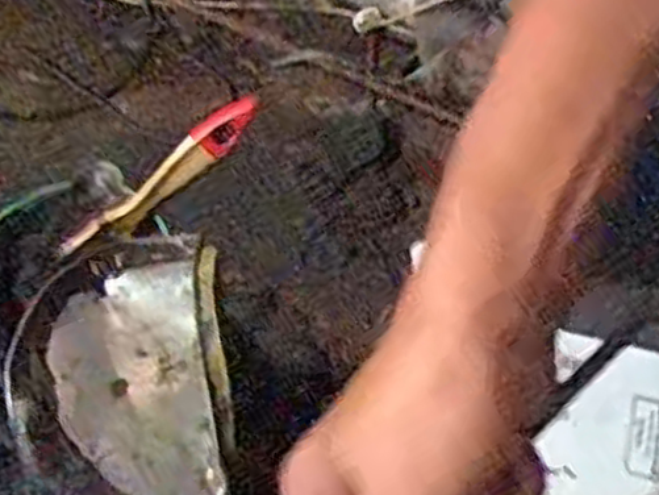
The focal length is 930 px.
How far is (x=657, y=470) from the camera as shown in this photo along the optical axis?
1.527 ft

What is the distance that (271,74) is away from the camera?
1.518m

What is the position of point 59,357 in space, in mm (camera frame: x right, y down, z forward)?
(-129, 53, 451)

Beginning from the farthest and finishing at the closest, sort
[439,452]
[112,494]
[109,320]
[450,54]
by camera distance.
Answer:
1. [450,54]
2. [109,320]
3. [112,494]
4. [439,452]

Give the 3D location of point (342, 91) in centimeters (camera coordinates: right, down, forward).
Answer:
(2.1, -24.5, 146.8)

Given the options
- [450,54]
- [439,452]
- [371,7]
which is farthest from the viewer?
[371,7]

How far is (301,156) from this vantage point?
1.408 meters

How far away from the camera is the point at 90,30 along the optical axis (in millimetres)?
1477

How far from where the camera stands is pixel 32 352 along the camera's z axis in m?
0.460

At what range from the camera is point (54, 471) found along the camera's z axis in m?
0.429

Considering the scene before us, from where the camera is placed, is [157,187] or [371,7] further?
[371,7]

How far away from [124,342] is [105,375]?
0.066 feet

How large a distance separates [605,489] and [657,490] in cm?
2.5

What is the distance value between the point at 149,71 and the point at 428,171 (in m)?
0.480

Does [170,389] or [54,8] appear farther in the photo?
[54,8]

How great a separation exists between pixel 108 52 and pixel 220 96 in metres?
0.190

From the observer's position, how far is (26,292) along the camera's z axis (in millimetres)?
522

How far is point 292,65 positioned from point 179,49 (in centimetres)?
18.3

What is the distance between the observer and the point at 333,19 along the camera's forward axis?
152.5 centimetres

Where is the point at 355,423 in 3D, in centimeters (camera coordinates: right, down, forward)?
(0.8, 5.5, 29.5)

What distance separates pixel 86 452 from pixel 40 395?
3.5 centimetres

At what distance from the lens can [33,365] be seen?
455 millimetres

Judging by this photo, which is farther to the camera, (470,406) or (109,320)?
(109,320)
